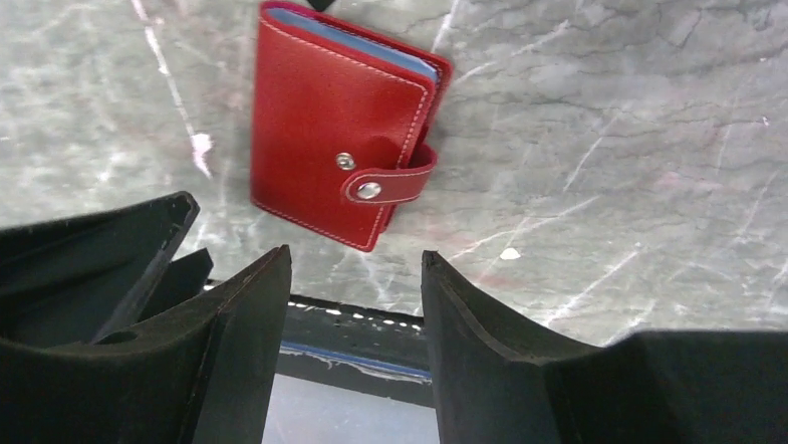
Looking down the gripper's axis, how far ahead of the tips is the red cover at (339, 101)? 0.058m
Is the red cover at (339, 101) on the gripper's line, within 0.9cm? no
